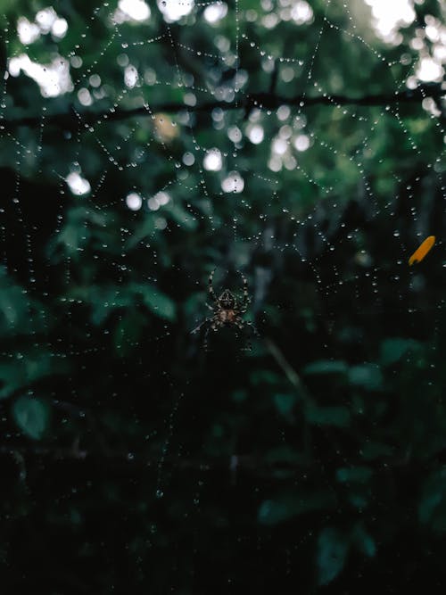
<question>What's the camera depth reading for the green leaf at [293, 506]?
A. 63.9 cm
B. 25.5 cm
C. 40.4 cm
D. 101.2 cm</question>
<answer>A.</answer>
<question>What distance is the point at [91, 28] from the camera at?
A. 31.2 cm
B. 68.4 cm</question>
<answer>B.</answer>
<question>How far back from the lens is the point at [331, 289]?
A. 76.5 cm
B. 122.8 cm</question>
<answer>A.</answer>
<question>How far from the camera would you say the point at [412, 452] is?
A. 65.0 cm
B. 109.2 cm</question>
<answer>A.</answer>
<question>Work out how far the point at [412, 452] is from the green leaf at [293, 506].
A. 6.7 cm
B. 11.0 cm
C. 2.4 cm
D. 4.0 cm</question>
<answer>B.</answer>
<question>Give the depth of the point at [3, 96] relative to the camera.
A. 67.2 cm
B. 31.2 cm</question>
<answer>A.</answer>
